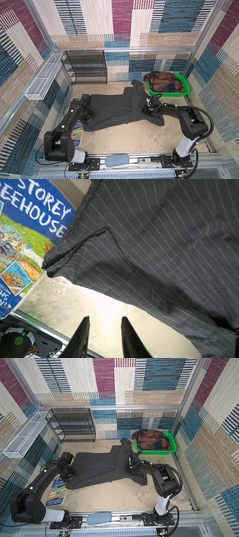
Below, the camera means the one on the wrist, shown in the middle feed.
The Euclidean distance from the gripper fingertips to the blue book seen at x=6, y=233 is seven inches.
